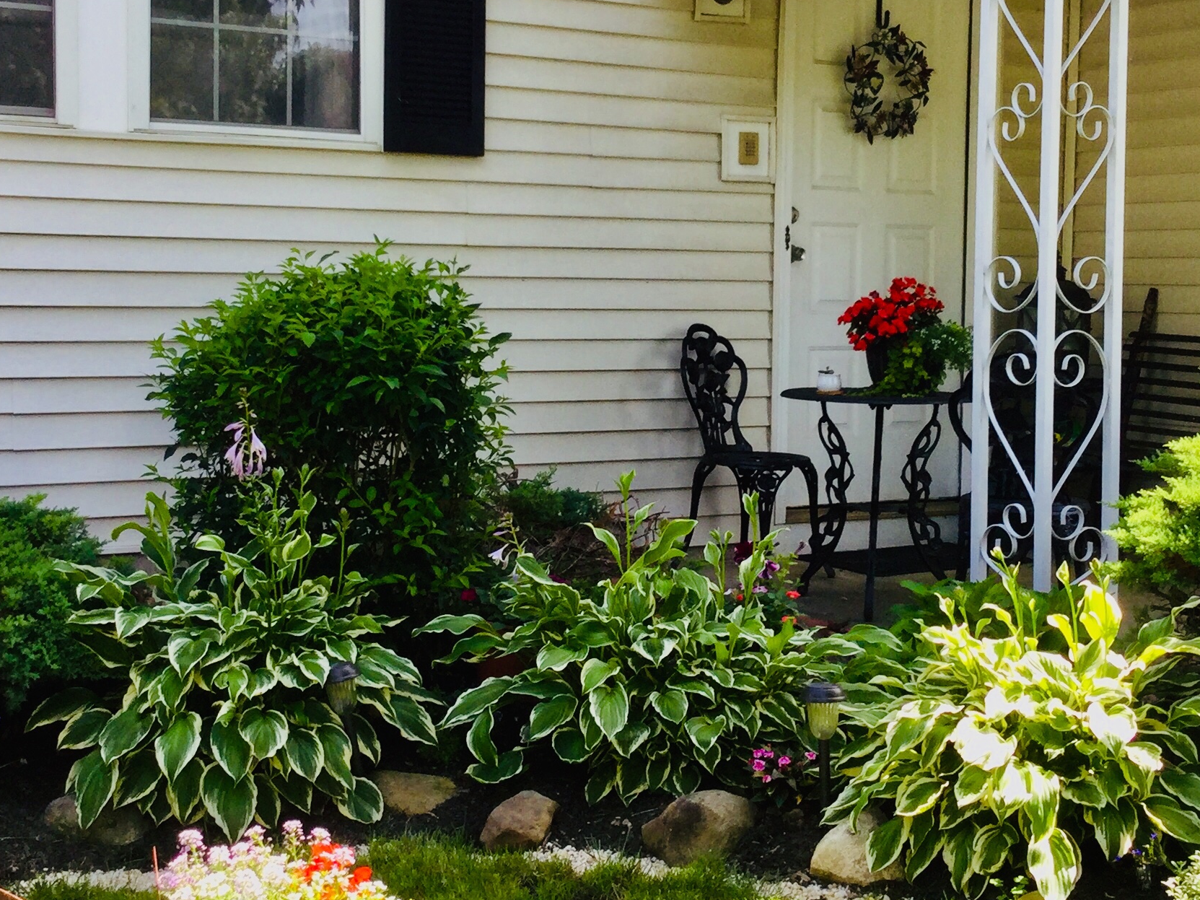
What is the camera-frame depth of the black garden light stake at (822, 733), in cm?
405.9
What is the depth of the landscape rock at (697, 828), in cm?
402.3
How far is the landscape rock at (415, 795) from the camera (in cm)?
428.5
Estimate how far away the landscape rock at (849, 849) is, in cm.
385.5
